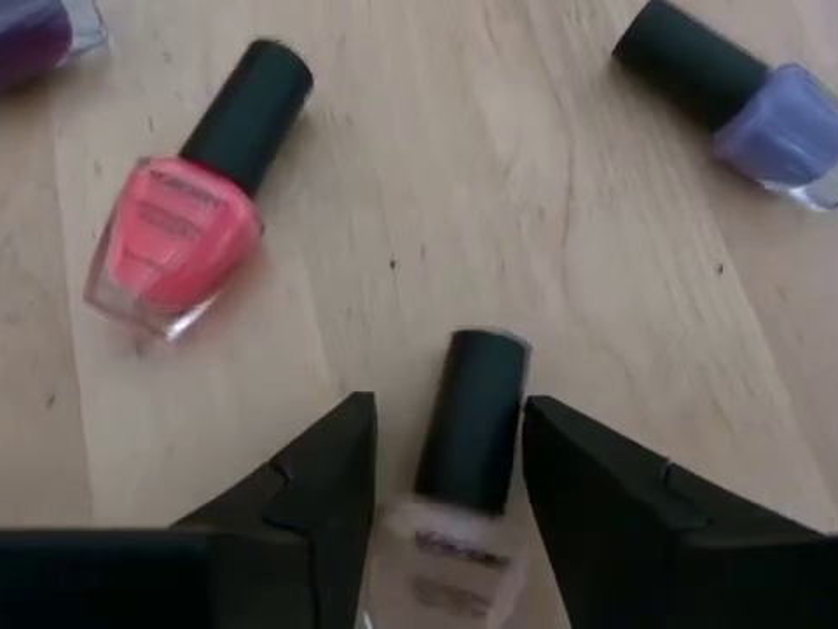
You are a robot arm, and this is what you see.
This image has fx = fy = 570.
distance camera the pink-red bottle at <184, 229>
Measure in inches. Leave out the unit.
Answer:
3.8
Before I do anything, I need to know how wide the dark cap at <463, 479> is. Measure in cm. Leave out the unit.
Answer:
1.5
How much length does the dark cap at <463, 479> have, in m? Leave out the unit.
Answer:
0.030
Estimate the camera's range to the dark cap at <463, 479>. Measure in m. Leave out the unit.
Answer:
0.093
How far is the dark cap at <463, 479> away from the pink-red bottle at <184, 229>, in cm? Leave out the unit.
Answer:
6.4
